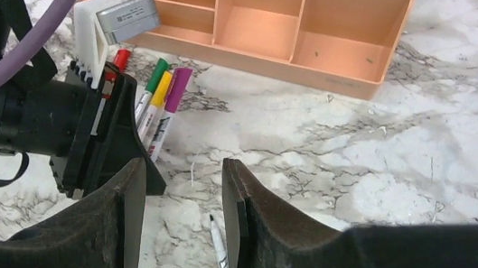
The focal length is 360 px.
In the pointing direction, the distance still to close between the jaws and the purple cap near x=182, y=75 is 14.6 cm.
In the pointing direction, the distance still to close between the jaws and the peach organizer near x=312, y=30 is 23.1 cm.
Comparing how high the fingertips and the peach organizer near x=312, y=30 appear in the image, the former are lower.
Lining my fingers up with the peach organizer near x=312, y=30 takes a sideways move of 12.9 cm right.
